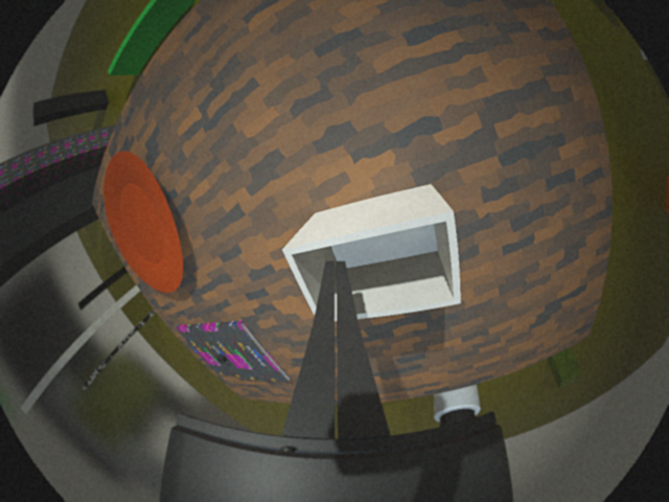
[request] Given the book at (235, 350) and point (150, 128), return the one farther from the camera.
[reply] The book at (235, 350).
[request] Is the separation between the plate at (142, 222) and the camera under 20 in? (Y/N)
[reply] Y.
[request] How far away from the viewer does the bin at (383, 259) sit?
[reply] 8 in.
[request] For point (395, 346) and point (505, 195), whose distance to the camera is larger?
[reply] Point (395, 346).
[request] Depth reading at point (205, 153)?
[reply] 8 in.
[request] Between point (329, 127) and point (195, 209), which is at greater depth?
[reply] Point (195, 209).
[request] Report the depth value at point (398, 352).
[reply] 11 in.
